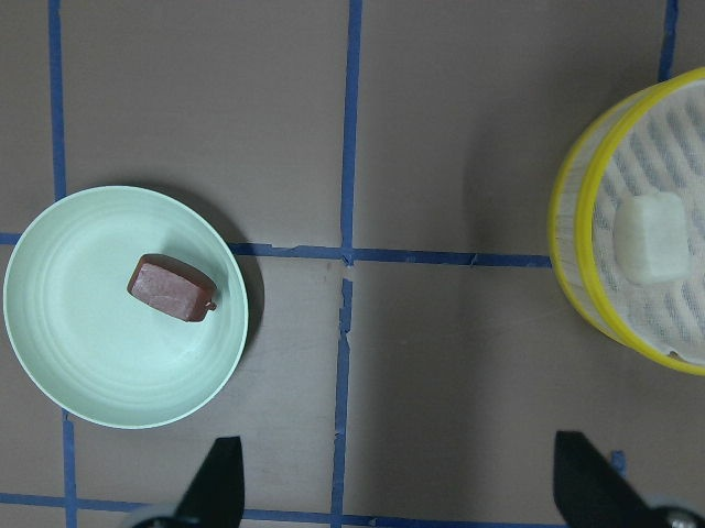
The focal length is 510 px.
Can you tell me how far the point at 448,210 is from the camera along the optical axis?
0.42 m

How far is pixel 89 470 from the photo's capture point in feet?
1.51

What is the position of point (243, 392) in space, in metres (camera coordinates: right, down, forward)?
(-0.097, 0.110, 0.447)

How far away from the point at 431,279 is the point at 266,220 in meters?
0.15

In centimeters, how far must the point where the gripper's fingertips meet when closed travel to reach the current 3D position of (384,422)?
29.8

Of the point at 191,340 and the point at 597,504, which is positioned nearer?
the point at 597,504

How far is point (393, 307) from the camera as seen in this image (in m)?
0.43

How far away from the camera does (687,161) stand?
36.9 cm

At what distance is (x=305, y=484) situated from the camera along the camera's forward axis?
1.497 ft

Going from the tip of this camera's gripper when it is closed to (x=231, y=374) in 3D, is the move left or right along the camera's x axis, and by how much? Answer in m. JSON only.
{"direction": "left", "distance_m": 0.113}

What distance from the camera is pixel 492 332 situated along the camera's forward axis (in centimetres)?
43.4

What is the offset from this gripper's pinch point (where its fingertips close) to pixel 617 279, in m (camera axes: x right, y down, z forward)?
(0.173, -0.048, 0.202)

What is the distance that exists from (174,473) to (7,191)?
283 millimetres

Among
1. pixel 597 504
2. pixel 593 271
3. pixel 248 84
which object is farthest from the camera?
pixel 248 84

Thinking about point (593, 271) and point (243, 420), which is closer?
point (593, 271)

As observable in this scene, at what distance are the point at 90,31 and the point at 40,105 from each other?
7.4cm

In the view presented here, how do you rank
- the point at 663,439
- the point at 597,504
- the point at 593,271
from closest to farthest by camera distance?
1. the point at 597,504
2. the point at 593,271
3. the point at 663,439

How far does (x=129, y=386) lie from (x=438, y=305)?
275 mm

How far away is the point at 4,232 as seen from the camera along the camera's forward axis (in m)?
0.43

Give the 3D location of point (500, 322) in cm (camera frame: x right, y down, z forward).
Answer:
(12.3, 4.8, 43.3)

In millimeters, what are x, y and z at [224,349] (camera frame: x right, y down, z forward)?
(-109, 69, 426)

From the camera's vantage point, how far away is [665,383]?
436 millimetres

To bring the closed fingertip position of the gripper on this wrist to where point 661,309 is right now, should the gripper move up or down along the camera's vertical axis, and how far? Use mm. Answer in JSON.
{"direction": "up", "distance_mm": 28}

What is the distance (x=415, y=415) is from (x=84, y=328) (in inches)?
11.62

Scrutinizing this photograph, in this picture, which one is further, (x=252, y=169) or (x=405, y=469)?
(x=405, y=469)

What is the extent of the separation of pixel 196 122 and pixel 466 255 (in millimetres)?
248

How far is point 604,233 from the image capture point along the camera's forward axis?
363mm
